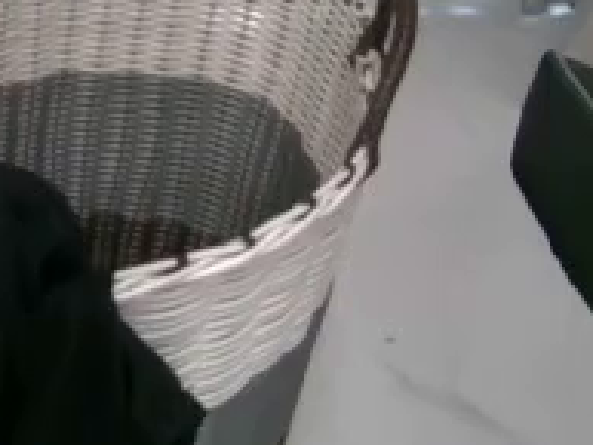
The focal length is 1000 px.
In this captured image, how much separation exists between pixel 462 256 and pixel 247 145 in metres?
0.429

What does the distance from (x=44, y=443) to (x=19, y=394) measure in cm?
3.7

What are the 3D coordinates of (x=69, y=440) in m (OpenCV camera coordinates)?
(-0.107, 0.103, 0.470)

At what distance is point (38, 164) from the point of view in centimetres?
87.9

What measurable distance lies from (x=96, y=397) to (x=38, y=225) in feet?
0.301

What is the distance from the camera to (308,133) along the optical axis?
833mm

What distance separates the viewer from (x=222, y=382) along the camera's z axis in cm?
58.7

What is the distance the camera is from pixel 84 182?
0.916 m

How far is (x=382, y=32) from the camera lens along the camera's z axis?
657 millimetres

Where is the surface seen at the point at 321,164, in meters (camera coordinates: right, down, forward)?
(0.017, -0.046, 0.790)

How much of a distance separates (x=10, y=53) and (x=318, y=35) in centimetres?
25.1

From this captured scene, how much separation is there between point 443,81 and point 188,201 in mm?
690

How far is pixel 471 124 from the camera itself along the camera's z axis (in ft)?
4.861

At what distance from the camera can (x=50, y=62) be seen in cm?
82.4

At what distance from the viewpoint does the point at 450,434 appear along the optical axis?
105.1cm

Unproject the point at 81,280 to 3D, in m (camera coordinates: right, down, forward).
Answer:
(-0.098, 0.027, 0.455)

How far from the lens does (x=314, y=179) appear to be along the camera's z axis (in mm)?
807
